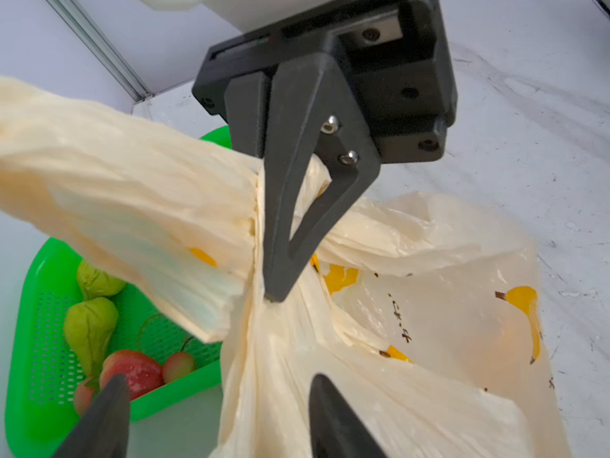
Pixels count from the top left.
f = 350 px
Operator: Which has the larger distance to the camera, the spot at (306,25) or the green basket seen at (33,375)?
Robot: the green basket seen at (33,375)
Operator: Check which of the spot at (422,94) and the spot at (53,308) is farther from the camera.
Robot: the spot at (53,308)
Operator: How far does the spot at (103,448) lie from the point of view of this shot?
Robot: 70 millimeters
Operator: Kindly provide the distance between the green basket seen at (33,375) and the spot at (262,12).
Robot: 449 millimeters
